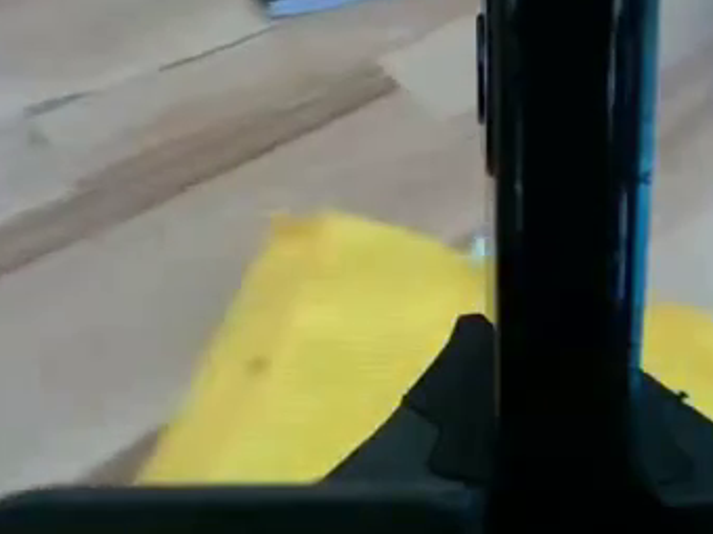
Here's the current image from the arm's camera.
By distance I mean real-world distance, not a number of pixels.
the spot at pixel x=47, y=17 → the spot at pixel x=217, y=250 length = 134 mm
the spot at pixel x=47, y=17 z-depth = 285 mm
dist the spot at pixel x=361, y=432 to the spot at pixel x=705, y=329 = 109 mm
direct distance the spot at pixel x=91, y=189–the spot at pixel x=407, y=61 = 130 mm
